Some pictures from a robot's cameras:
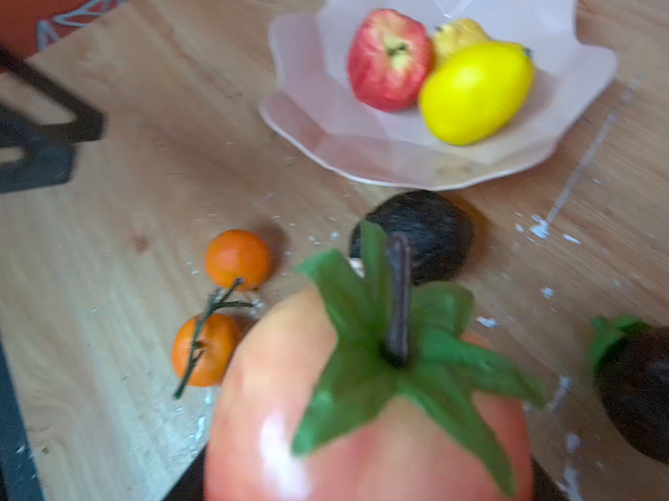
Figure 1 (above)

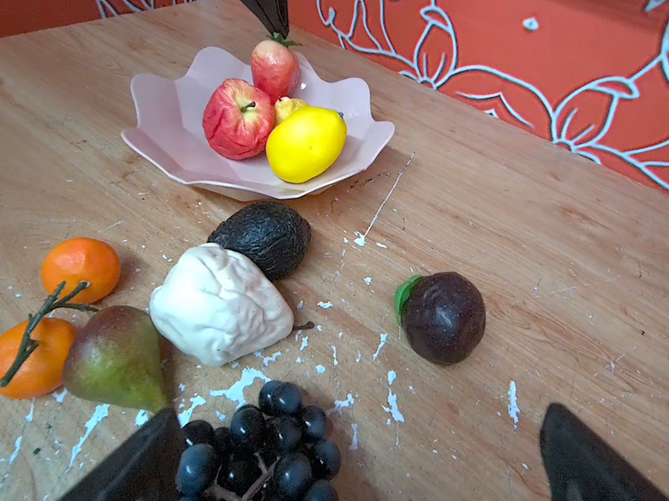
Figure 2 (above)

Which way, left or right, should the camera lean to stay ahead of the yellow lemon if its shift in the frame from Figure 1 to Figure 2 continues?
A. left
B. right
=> A
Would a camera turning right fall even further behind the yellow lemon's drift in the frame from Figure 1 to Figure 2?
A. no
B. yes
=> B
